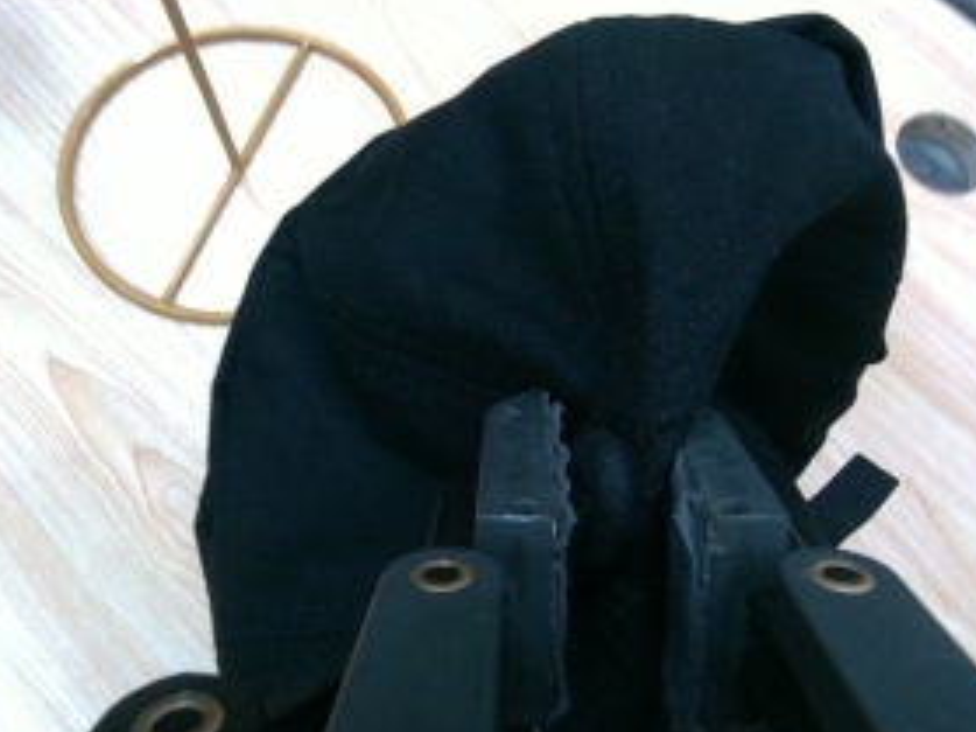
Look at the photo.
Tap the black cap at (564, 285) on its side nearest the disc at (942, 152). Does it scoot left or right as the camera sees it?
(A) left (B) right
A
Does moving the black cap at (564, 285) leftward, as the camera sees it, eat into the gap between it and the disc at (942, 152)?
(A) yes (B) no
B
